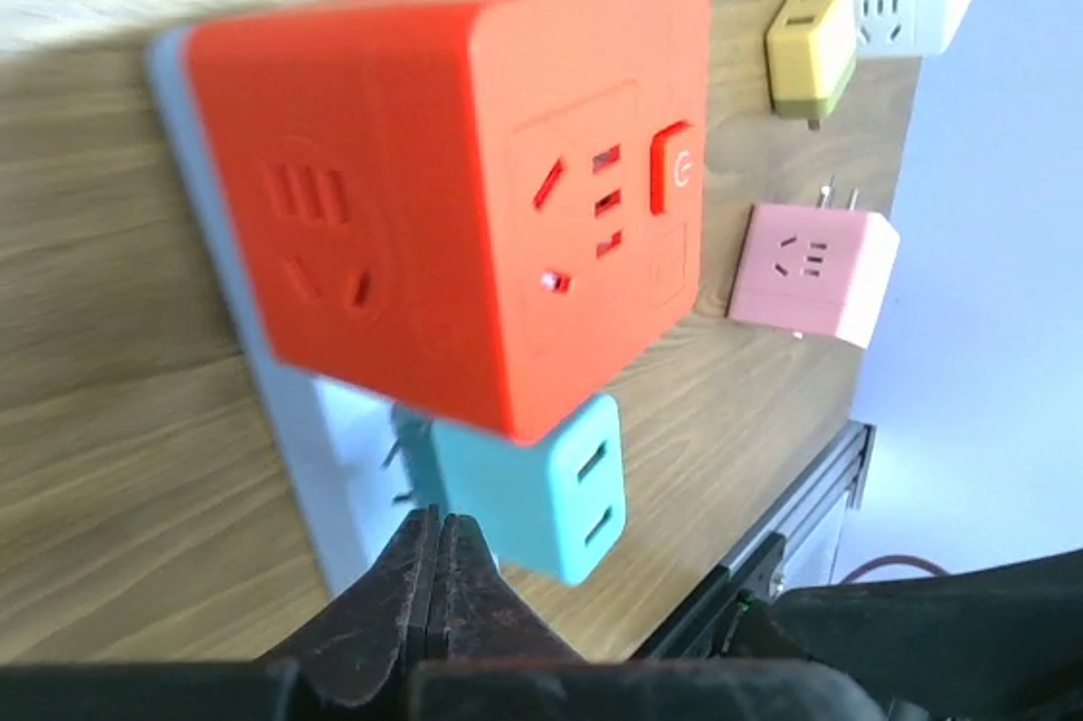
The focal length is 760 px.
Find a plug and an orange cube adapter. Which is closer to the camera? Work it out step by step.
Plug: pixel (816, 264), depth ~ 35.4 cm
Orange cube adapter: pixel (456, 162), depth ~ 9.2 cm
Comparison: 9.2 < 35.4
Closer: orange cube adapter
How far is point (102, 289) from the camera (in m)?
0.142
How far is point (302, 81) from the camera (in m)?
0.103
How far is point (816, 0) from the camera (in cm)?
32.9
